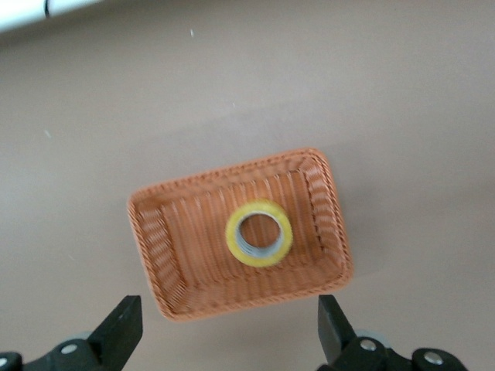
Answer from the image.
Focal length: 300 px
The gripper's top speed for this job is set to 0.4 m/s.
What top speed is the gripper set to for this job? The gripper's top speed is set to 0.4 m/s.
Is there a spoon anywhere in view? No, there isn't.
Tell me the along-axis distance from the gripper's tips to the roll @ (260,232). About 38.9 centimetres.
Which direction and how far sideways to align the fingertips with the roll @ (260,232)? Right 2.9 centimetres.
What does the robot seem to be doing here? It seems to be putting a ring-shaped item into a container or taking it out.
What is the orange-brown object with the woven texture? It is a rectangular woven basket.
